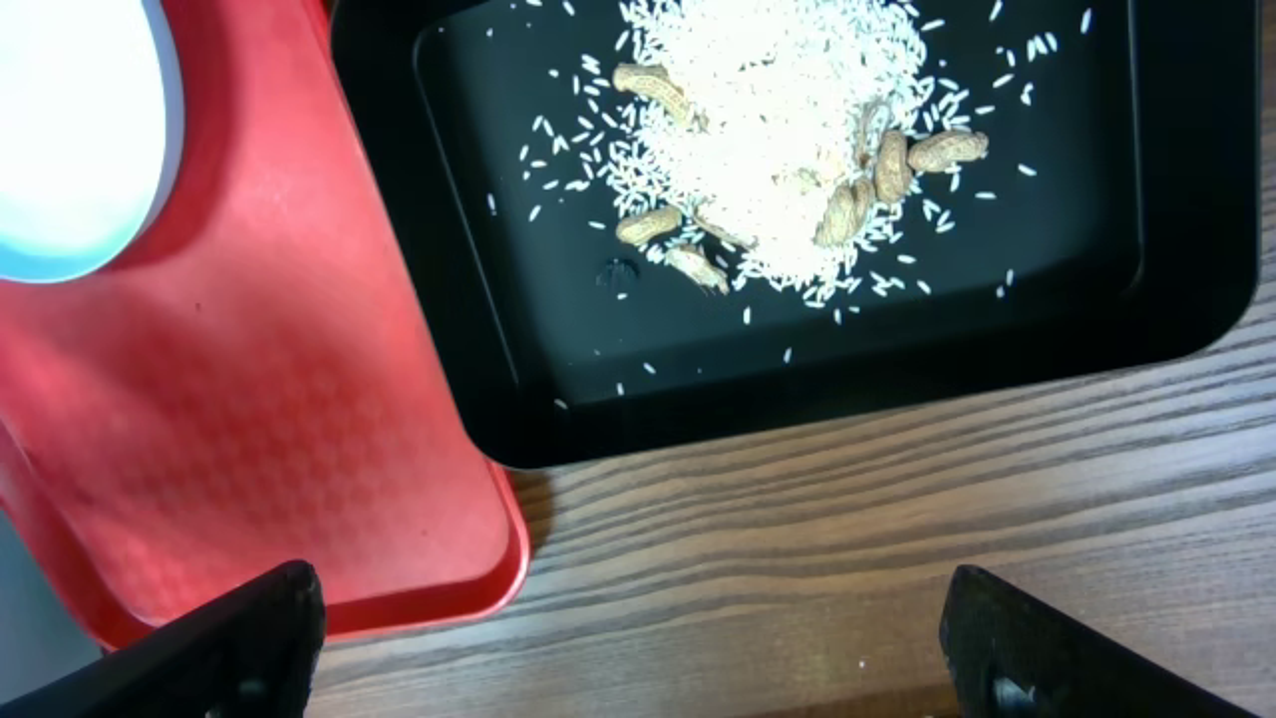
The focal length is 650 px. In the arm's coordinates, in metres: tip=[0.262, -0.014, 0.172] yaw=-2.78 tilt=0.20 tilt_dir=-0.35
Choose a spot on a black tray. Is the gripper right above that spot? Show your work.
Black tray: at (1123, 236)
Where the gripper would land: (700, 314)
Error right in the image ≈ 0.151 m
Error up in the image ≈ 0.036 m
Image right, in the arm's axes = (cos(yaw), sin(yaw)) = (cos(-2.78), sin(-2.78)) = (-0.935, -0.354)
Image up, in the arm's axes = (-sin(yaw), cos(yaw)) = (0.354, -0.935)
Move = error right * image right + error up * image up = 0.151 * (-0.935, -0.354) + 0.036 * (0.354, -0.935) = (-0.128, -0.087) m
Goal = tip + move = (0.262, -0.014) + (-0.128, -0.087) = (0.134, -0.101) m
Distance to move = sqrt((-0.128)^2 + (-0.087)^2) = 0.155 m
Lined up (within 0.02 m)? 0.155 >= 0.02, so no
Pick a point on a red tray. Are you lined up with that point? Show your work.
Red tray: at (232, 437)
Where the gripper would land: (700, 314)
Error right in the image ≈ -0.235 m
Error up in the image ≈ -0.075 m
Image right, in the arm's axes = (cos(yaw), sin(yaw)) = (cos(-2.78), sin(-2.78)) = (-0.935, -0.354)
Image up, in the arm's axes = (-sin(yaw), cos(yaw)) = (0.354, -0.935)
Move = error right * image right + error up * image up = -0.235 * (-0.935, -0.354) + (-0.075) * (0.354, -0.935) = (0.193, 0.153) m
Goal = tip + move = (0.262, -0.014) + (0.193, 0.153) = (0.455, 0.139) m
Distance to move = sqrt(0.193^2 + 0.153^2) = 0.246 m
Lined up (within 0.02 m)? 0.246 >= 0.02, so no
